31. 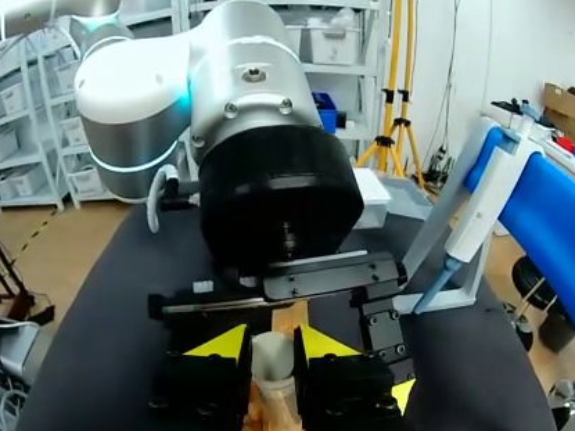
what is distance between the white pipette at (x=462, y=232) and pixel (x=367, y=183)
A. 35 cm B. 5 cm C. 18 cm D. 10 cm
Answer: A. 35 cm
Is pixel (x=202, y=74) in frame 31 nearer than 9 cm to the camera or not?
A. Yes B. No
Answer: B. No
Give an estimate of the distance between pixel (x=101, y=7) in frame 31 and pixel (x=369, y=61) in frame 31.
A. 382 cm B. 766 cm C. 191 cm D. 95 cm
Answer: C. 191 cm
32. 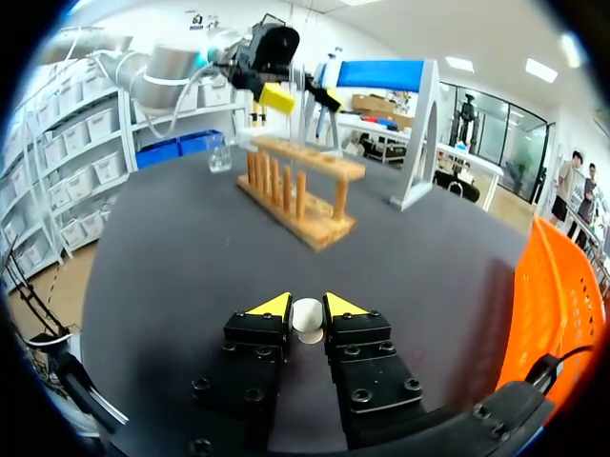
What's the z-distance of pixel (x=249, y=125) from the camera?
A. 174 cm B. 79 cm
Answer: A. 174 cm
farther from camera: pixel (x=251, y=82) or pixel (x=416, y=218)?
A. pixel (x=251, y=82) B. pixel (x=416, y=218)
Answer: B. pixel (x=416, y=218)
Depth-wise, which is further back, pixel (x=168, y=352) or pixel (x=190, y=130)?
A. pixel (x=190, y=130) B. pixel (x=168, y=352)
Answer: A. pixel (x=190, y=130)
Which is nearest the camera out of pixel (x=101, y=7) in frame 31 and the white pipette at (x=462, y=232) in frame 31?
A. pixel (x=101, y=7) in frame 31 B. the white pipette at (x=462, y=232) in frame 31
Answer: B. the white pipette at (x=462, y=232) in frame 31
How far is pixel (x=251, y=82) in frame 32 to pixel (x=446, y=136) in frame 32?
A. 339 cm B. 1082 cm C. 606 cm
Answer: C. 606 cm
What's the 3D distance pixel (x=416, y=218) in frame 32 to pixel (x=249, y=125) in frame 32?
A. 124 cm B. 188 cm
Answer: B. 188 cm
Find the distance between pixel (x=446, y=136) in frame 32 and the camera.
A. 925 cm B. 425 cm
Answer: B. 425 cm
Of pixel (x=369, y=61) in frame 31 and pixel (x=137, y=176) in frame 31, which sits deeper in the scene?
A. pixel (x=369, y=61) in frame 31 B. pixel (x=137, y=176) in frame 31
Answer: A. pixel (x=369, y=61) in frame 31
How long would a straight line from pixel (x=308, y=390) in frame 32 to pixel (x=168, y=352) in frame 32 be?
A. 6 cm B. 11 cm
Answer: B. 11 cm
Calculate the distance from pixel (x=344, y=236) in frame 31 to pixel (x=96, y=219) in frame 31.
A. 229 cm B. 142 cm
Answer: A. 229 cm
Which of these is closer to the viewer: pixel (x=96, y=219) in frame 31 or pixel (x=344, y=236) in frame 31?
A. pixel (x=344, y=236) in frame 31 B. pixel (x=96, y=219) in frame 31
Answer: A. pixel (x=344, y=236) in frame 31
